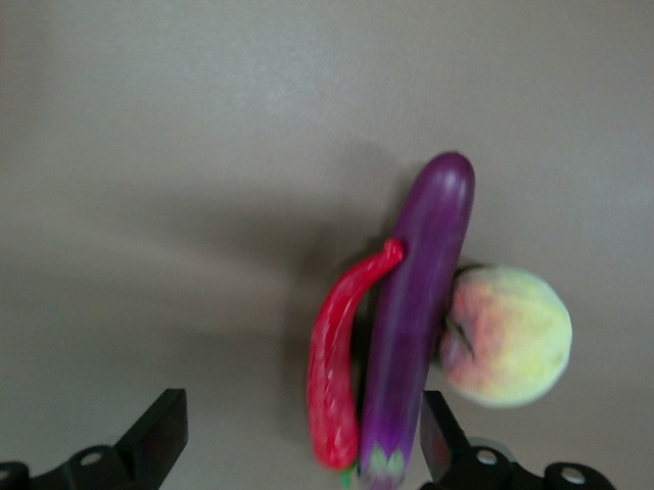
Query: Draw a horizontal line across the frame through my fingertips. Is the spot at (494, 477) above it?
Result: no
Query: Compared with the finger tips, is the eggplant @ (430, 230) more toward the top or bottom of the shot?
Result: top
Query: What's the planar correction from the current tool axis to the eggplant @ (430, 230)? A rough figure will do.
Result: right: 63 millimetres and up: 68 millimetres
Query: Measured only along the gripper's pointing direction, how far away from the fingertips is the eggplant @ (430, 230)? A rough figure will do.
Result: approximately 49 millimetres
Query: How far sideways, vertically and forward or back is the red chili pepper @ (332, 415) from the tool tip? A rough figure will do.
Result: right: 12 millimetres, down: 50 millimetres and forward: 81 millimetres
